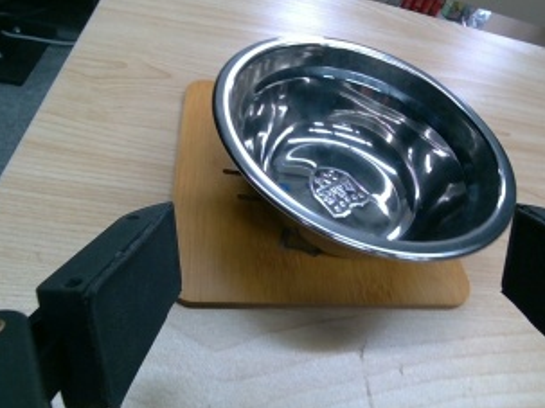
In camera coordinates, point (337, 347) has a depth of 15 cm.
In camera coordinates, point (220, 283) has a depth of 16 cm.
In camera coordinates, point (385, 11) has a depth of 38 cm.
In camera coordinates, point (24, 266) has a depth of 15 cm.
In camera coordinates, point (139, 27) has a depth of 27 cm.
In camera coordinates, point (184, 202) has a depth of 18 cm.
